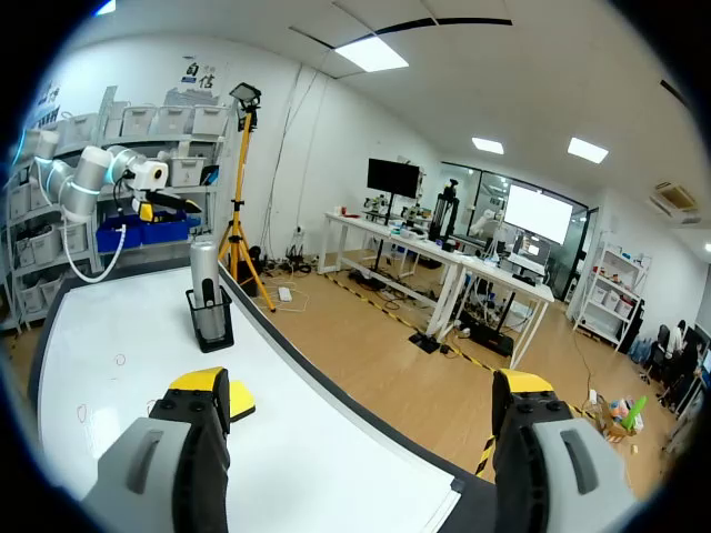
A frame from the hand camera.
Q: Is the point at (318, 248) set back farther from the camera than the point at (289, 146)? True or false?
A: true
Q: Distance of the point at (440, 142) relative to the point at (359, 151)? (in m) No need to be exact.
A: 2.4 meters
Q: Depth order question: does the point at (454, 335) come after the point at (440, 142) going away from the camera? True or false?
A: false
Q: What depth does the camera see the point at (270, 302) at? (in m) No need to be exact.
A: 1.8 meters
Q: Tell me by how much the point at (490, 166) is farther from the camera than the point at (359, 151). (in m) No need to be exact.
A: 1.3 meters
